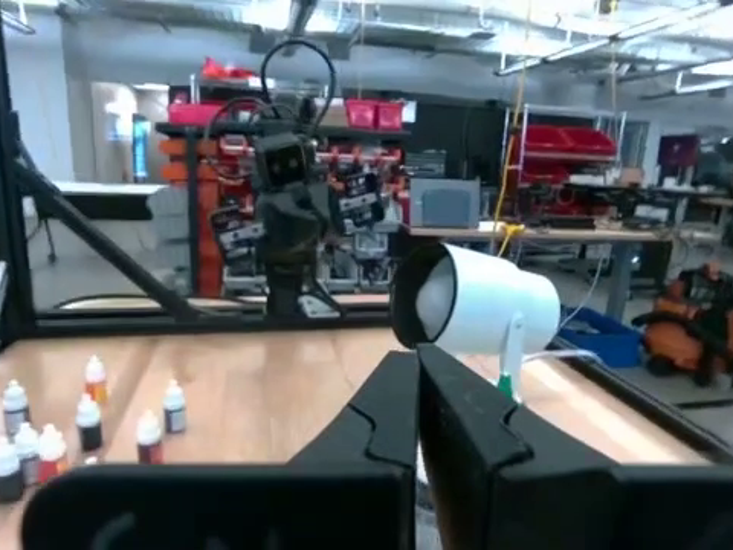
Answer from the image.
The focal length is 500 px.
Q1. Can you tell how far point (703, 72) is from the camera, in m?
A1. 5.06 meters

Q2. distance from camera to point (235, 138), in m?
A2. 2.31 meters

Q3. How far are point (81, 78) and point (646, 200) from each other, in m?
A3. 4.91 meters

